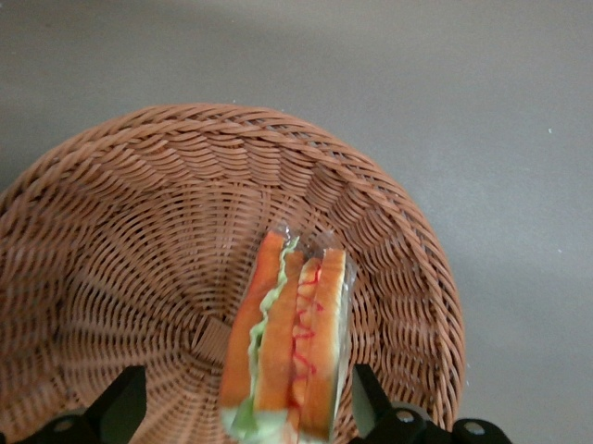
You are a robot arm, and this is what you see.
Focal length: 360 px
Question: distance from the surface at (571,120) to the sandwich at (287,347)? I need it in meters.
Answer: Roughly 0.26m.

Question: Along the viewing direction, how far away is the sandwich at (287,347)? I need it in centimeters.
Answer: Roughly 15cm.

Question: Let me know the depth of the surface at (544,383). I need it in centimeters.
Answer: Roughly 27cm.

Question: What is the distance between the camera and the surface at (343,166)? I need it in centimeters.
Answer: Roughly 19cm.

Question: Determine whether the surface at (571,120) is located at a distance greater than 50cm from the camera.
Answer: No.

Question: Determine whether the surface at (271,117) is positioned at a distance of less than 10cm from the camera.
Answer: No.

